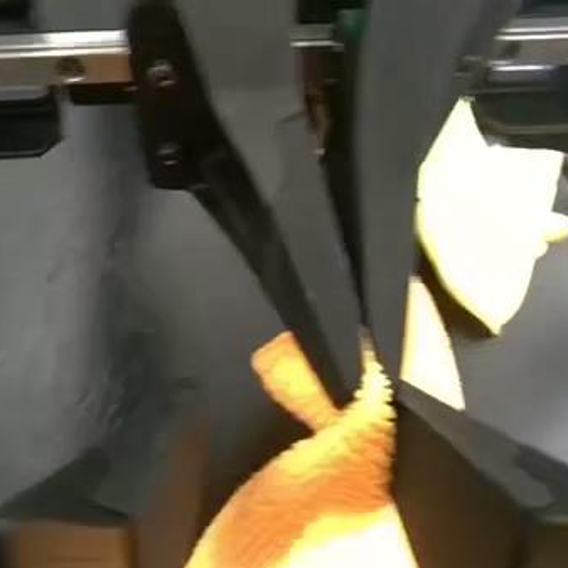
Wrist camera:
the orange towel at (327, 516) side-to-side offset from the fingertips (inches) ... 0.3 to the right
EE vertical move in image to aim at the orange towel ... down
